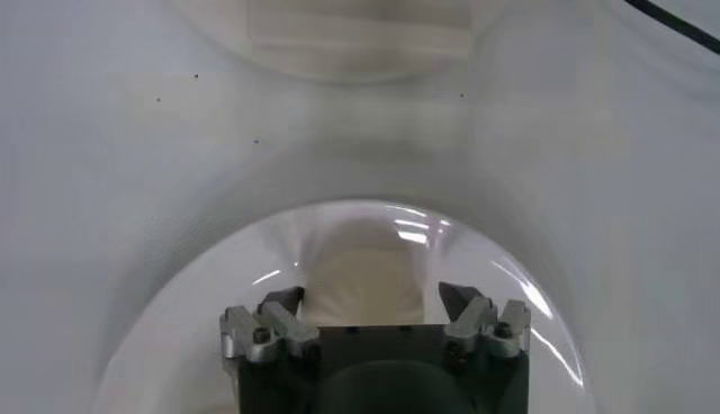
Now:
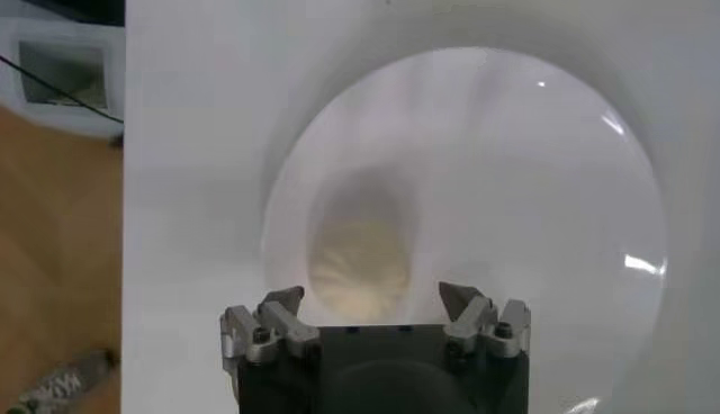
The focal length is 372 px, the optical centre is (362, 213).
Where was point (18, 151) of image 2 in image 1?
out of view
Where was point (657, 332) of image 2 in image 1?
out of view
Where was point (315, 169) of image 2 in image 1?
[162, 350]
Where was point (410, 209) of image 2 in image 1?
hidden
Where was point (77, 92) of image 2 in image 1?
out of view
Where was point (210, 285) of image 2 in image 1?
out of view
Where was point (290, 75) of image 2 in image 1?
[138, 229]
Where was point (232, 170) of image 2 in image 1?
[59, 351]
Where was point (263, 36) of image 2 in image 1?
[104, 184]
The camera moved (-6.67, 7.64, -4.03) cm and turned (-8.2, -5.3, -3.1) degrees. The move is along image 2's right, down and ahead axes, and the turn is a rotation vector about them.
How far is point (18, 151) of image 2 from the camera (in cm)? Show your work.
Match in image 1: out of view, so can't triangulate
Depth ≈ 100.3 cm
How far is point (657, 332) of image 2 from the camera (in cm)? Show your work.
Match in image 1: out of view, so can't triangulate
Depth ≈ 32.5 cm
